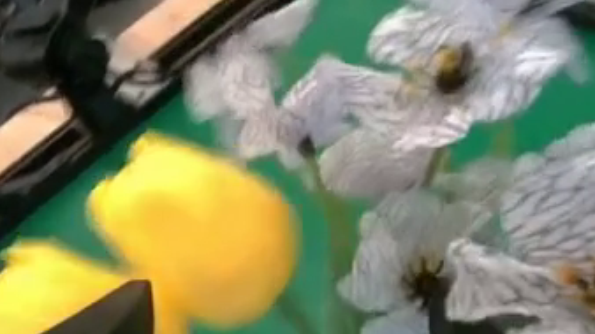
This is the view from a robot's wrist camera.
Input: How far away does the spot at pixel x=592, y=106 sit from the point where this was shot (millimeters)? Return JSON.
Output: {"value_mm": 517}
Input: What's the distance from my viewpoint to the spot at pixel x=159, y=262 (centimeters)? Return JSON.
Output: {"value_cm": 12.0}
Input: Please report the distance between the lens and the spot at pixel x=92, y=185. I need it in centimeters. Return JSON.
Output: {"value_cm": 61.5}
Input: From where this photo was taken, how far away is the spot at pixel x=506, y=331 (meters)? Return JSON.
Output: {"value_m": 0.086}
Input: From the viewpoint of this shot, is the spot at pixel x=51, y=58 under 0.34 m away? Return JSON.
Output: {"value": false}
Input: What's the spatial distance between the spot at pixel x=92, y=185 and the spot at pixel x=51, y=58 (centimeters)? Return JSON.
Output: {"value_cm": 14.4}
